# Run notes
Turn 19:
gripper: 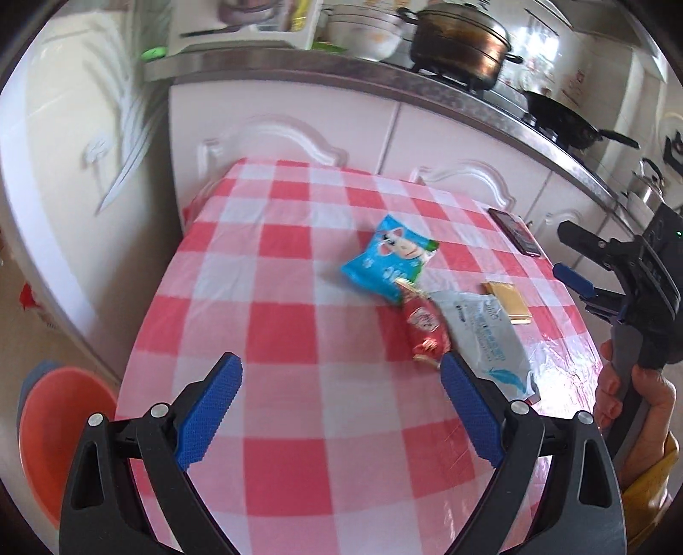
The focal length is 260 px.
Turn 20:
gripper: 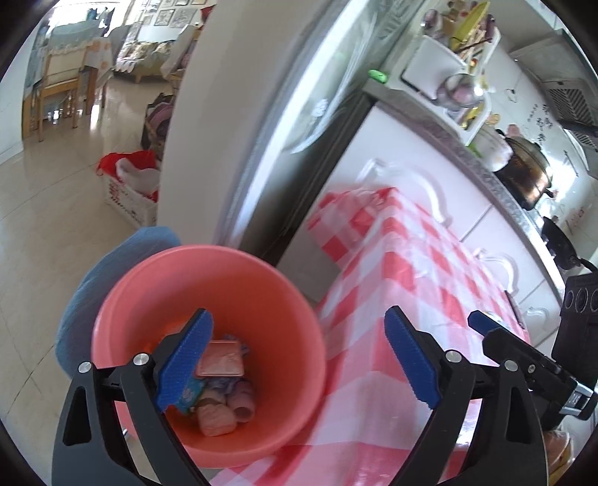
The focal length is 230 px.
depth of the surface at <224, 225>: 34.3 cm
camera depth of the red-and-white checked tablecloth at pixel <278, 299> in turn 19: 22.4 cm
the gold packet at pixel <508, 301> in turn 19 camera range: 27.1 cm
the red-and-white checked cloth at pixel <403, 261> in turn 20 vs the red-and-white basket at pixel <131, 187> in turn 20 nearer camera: the red-and-white checked cloth
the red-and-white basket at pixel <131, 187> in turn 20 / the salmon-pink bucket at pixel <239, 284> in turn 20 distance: 75.6 cm
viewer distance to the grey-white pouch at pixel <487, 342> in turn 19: 21.8 cm
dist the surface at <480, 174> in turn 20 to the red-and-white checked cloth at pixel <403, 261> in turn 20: 37.9 cm
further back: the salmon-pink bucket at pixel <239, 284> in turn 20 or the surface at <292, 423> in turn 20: the salmon-pink bucket at pixel <239, 284> in turn 20
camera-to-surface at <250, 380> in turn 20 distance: 30.5 cm
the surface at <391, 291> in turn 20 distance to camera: 22.0 cm
